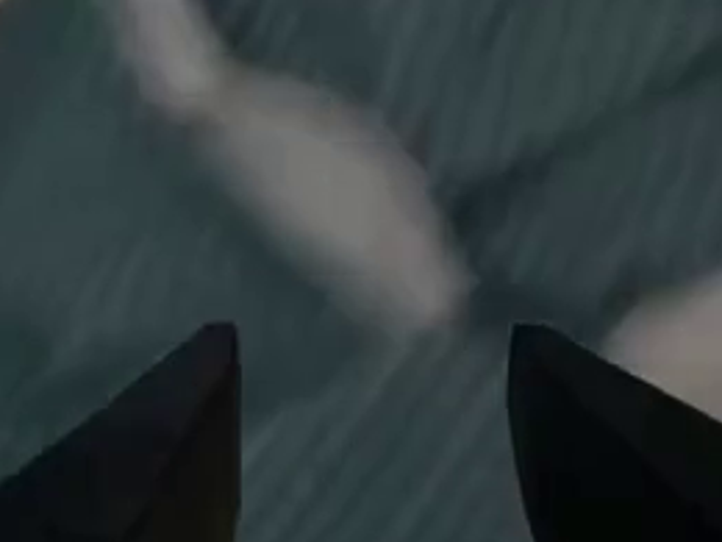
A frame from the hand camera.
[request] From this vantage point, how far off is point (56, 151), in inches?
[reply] 11
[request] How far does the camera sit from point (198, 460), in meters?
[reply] 0.08
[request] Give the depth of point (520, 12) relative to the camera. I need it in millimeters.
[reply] 234
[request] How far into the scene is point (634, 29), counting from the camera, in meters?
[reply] 0.22
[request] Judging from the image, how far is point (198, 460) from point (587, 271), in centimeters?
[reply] 16
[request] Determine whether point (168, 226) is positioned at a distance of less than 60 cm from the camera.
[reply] Yes
